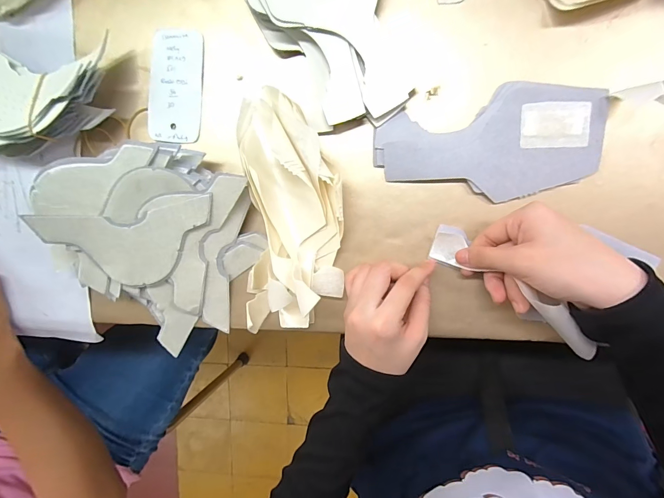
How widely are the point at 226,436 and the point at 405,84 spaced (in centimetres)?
118.0

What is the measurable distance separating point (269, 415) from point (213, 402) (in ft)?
0.598

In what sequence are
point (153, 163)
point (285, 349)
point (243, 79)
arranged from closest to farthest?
1. point (153, 163)
2. point (243, 79)
3. point (285, 349)

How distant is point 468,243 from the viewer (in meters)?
0.309

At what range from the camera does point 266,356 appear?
1.079m

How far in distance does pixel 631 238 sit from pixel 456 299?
15.7 centimetres

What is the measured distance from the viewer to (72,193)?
11.42 inches

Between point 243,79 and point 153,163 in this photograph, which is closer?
point 153,163

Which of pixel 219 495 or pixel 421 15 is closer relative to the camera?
pixel 421 15

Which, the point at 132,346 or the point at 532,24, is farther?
the point at 132,346

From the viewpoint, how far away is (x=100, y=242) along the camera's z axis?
0.302m

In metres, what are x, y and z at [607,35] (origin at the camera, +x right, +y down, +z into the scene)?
(0.231, -0.179, 0.287)

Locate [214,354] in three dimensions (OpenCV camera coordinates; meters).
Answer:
(-0.365, 0.327, 1.061)

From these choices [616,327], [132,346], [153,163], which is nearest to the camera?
[616,327]

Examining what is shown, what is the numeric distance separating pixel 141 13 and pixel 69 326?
0.326 meters

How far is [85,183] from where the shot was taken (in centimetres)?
28.9

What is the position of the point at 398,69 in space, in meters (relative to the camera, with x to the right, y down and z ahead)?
(0.058, -0.157, 0.299)

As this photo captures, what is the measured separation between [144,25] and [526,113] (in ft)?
1.163

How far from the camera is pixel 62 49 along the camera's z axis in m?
0.335

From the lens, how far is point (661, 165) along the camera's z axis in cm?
28.8

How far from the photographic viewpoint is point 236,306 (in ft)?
1.139

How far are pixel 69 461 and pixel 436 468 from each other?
0.396 m

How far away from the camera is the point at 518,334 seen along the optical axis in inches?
12.53
